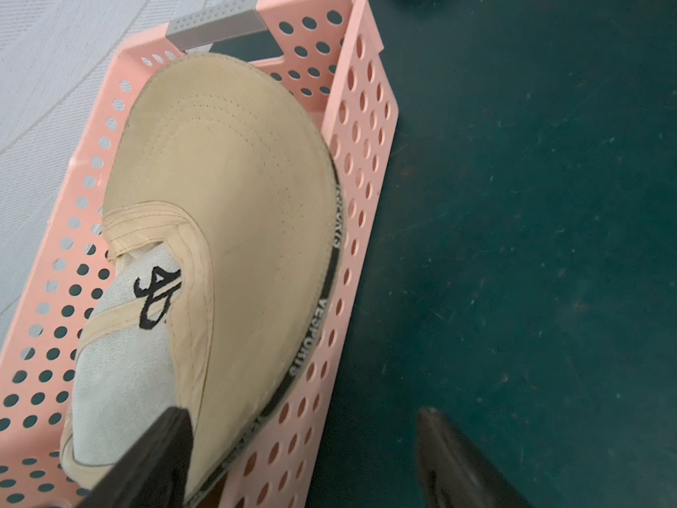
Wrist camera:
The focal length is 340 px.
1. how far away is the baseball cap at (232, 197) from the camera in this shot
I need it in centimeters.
It's about 14.0 centimeters away.
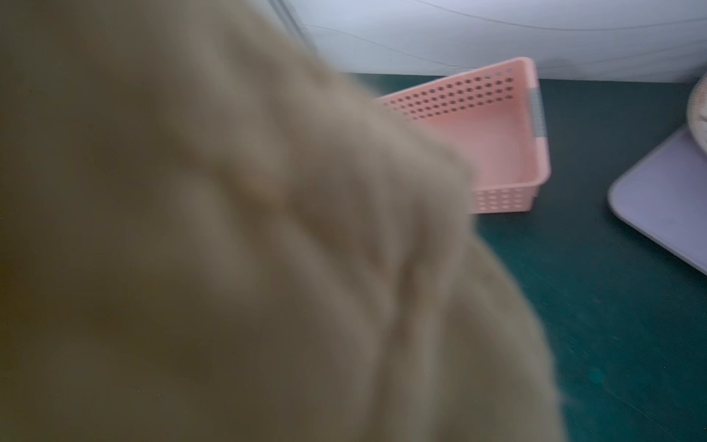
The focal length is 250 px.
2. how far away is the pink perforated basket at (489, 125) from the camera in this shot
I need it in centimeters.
It's about 44.7 centimeters away.
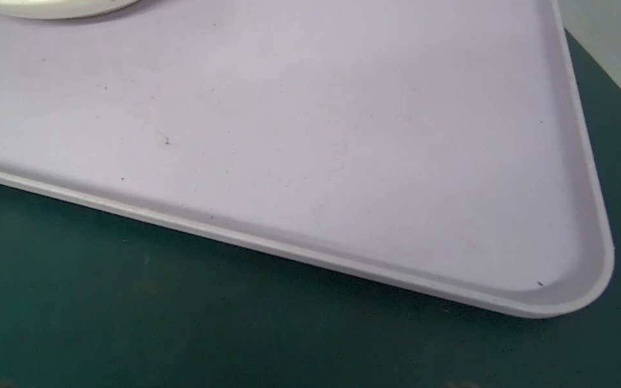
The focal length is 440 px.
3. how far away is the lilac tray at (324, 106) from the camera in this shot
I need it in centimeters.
It's about 24.7 centimeters away.
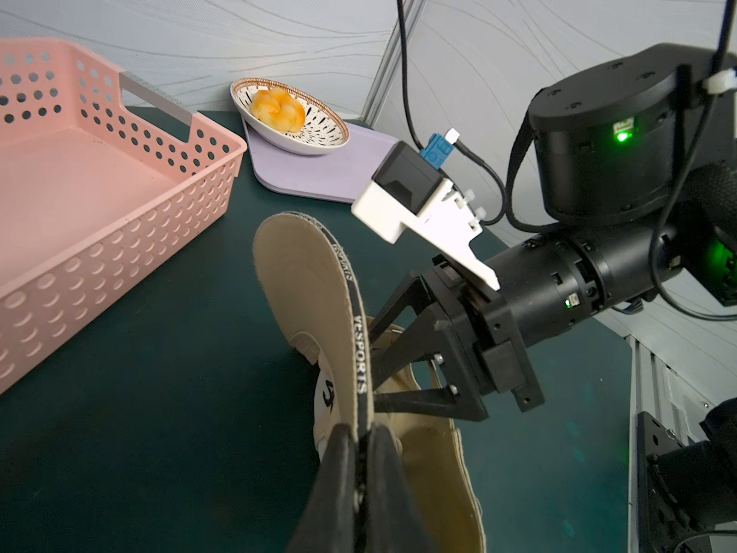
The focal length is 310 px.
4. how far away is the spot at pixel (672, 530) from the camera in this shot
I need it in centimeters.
It's about 32.2 centimeters away.
